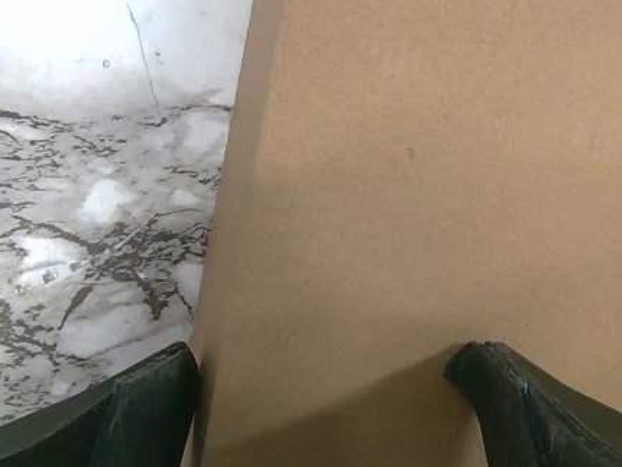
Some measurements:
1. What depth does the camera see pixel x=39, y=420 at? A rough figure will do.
9 cm
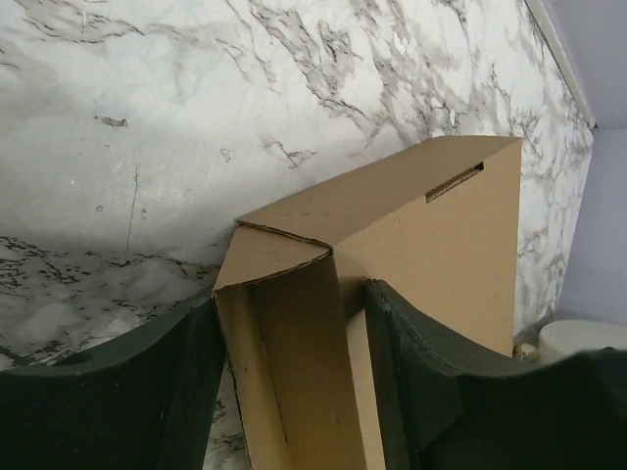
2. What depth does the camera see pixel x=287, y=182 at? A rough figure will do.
19 cm
